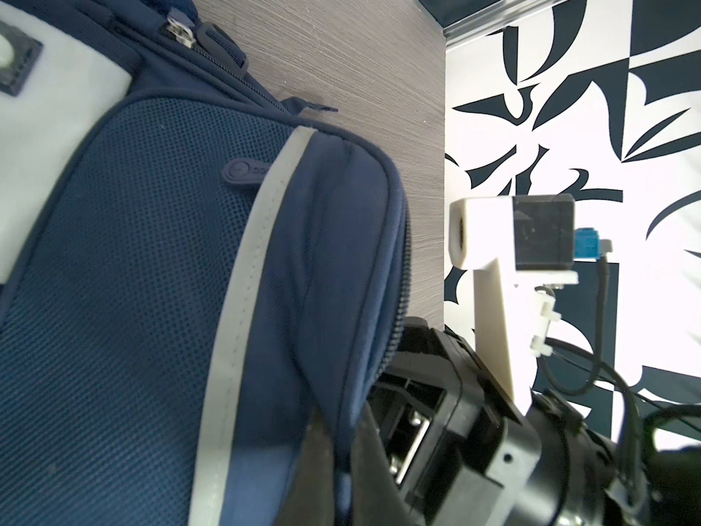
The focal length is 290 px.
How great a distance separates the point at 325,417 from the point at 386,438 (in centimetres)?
5.5

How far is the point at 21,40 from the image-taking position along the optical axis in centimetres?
11.8

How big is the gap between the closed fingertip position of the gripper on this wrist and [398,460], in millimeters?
38

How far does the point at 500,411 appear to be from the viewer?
0.12 metres

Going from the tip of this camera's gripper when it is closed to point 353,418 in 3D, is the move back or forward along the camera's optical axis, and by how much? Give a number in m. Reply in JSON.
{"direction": "back", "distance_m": 0.021}

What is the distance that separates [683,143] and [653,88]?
0.10 metres

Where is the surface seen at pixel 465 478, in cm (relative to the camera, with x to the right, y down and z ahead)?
(4.0, 7.0, 10.7)

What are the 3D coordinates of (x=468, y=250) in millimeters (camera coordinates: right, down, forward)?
(50, -5, 130)

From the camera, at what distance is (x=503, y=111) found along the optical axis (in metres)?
0.64

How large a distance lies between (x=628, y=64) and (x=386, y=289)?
2.326 ft

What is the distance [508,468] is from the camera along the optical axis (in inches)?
4.11

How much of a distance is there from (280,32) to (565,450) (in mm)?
401

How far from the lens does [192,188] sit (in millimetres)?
111

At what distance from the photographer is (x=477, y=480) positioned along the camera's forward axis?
0.349 feet

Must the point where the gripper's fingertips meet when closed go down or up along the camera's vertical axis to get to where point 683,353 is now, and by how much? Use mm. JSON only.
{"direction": "down", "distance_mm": 91}

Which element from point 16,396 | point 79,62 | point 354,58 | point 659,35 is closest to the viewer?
point 16,396

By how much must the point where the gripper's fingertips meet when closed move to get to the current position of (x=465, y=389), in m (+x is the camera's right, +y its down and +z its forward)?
(0.049, -0.003, 0.020)

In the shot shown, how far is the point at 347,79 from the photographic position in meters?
0.41

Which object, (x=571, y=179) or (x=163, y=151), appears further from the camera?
(x=571, y=179)

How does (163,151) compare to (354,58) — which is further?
(354,58)

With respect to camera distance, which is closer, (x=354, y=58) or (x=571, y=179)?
(x=354, y=58)

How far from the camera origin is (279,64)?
1.042 feet

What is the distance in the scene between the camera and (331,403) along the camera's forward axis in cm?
7.7

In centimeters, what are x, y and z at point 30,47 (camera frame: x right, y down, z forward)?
(-14.2, -8.9, 12.0)

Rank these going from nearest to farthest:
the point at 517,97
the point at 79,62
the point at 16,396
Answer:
1. the point at 16,396
2. the point at 79,62
3. the point at 517,97
